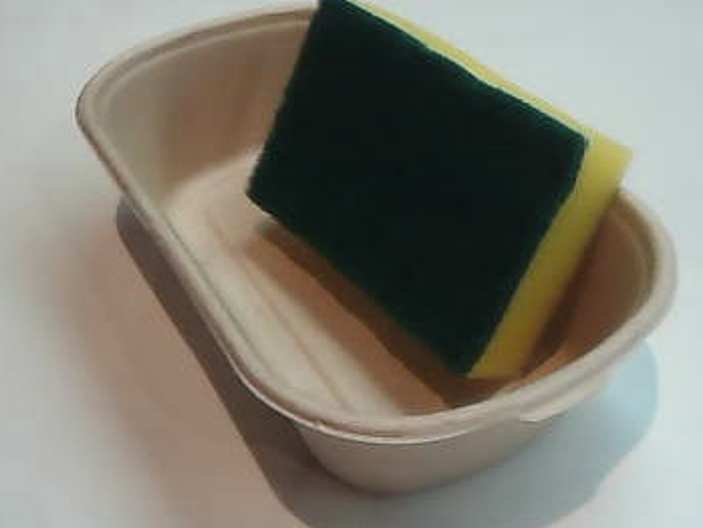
I'd like the distance from the camera to the surface at 599,89.
a: 16.7 centimetres b: 35.4 centimetres c: 24.3 centimetres
Answer: b
Could you estimate how far the sponge near 419,196 is from the camera?
a: 24.2 centimetres b: 12.4 centimetres
Answer: a
So is the box wall near 168,127 further from the camera than 13 centimetres, would you say?
a: Yes b: No
Answer: a
Kindly provide the distance between the box wall near 168,127 and the surface at 67,289.
a: 5.9 centimetres b: 3.5 centimetres
Answer: a
Taking 40 centimetres as the threshold, is the surface at 234,460 beyond it from the camera?
a: No b: Yes
Answer: a
What's the depth of the surface at 506,200 in this frame?
a: 35.2 centimetres b: 22.5 centimetres
Answer: b
Which is nearer to the camera, would you say: the surface at 67,289 or the surface at 597,430?
a: the surface at 67,289 b: the surface at 597,430
Answer: b
